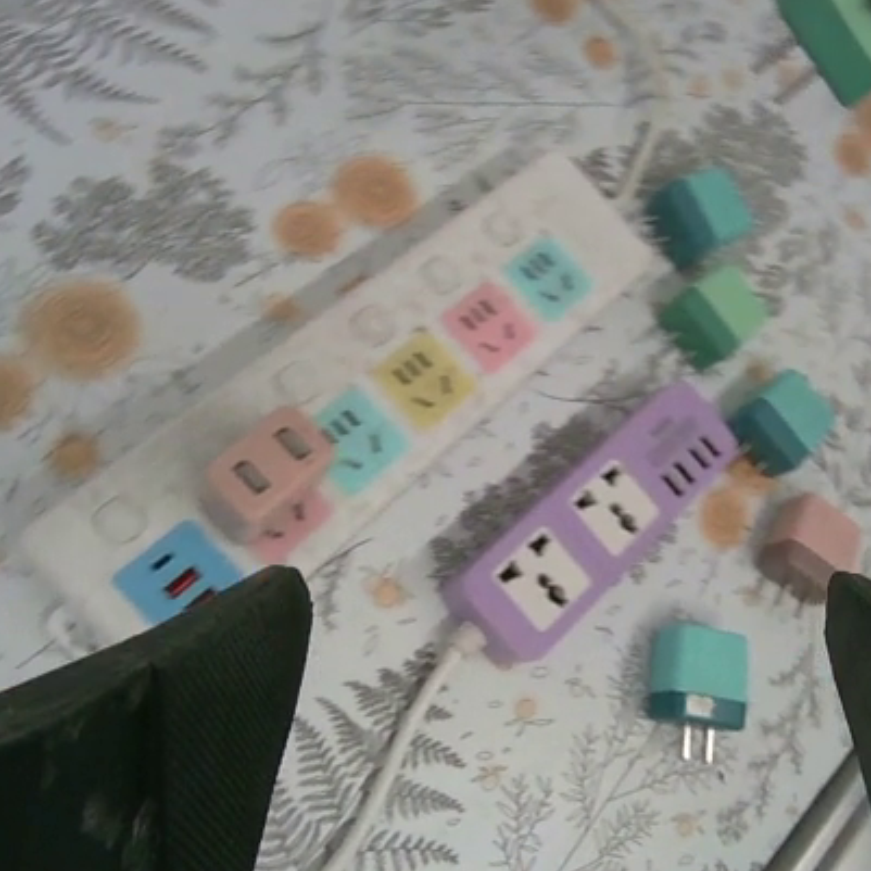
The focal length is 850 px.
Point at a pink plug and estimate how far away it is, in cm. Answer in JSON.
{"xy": [813, 541], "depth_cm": 43.3}
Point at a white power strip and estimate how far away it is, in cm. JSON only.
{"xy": [442, 335], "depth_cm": 37.3}
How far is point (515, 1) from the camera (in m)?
0.475
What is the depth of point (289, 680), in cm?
13.9
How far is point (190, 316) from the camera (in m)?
0.360
